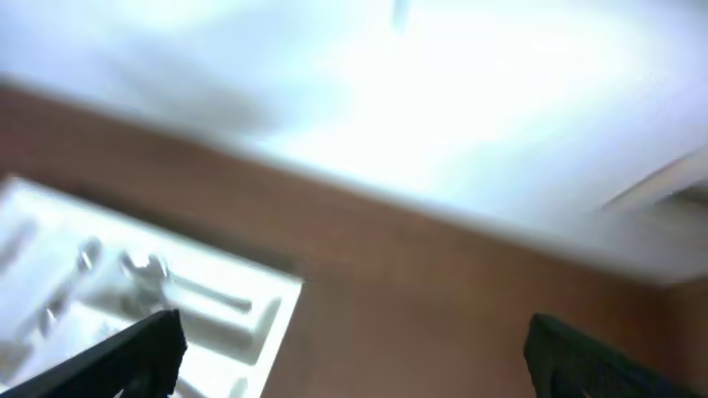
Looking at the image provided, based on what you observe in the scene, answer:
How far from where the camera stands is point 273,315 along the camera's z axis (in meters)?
0.45

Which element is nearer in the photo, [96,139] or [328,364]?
[328,364]

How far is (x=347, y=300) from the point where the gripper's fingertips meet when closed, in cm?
42.0

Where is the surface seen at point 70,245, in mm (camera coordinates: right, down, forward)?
(-385, 66, 487)

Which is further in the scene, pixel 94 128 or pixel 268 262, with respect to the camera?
pixel 94 128

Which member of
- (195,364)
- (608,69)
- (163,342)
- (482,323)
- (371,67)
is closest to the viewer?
(163,342)

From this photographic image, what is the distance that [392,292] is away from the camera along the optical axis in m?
0.51

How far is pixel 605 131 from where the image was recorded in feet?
1.22

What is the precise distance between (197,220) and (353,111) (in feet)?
0.92

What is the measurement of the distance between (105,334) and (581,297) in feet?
2.17

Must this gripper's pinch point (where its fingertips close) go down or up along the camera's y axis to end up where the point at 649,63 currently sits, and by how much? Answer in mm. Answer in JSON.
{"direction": "up", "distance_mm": 148}

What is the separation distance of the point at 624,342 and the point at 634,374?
1.955 feet

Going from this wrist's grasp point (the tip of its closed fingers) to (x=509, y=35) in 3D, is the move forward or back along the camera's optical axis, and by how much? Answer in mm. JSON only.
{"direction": "forward", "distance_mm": 222}

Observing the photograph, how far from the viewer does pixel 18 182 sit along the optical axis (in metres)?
0.49

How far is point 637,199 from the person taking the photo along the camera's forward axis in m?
0.45

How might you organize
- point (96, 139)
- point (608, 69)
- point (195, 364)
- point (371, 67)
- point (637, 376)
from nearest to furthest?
point (637, 376) → point (608, 69) → point (371, 67) → point (195, 364) → point (96, 139)

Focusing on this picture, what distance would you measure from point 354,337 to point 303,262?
0.12 m

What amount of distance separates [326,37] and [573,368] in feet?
1.22

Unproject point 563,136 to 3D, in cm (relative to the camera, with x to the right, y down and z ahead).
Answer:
(23.7, -6.8, 39.7)

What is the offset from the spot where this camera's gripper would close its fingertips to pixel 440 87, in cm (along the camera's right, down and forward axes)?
(9.8, -15.4, 29.5)

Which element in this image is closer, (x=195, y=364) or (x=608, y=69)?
(x=608, y=69)

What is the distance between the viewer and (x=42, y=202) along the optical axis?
0.49m

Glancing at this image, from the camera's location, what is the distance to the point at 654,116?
0.34 meters

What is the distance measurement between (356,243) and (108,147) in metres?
0.42

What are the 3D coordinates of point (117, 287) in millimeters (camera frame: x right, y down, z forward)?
(-307, 119, 469)

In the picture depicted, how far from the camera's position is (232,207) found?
542mm

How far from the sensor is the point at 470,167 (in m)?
0.49
